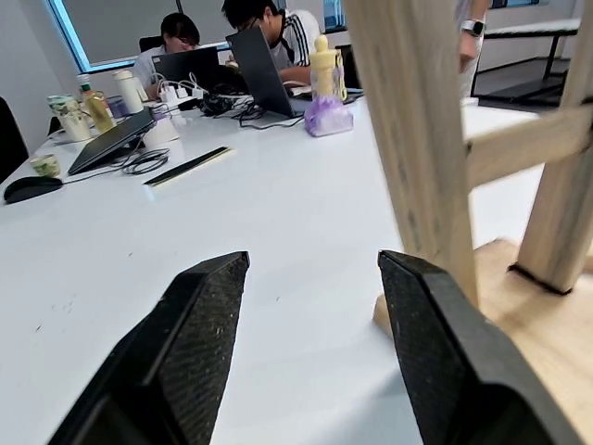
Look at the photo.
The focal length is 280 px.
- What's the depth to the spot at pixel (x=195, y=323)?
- Approx. 63 mm
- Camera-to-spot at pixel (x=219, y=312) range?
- Approx. 76 mm
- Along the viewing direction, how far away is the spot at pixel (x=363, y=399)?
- Approx. 188 mm
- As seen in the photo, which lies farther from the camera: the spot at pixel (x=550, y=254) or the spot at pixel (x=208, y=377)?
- The spot at pixel (x=550, y=254)
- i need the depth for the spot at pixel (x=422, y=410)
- Approx. 67 mm
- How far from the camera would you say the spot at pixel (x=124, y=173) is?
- Approx. 662 mm
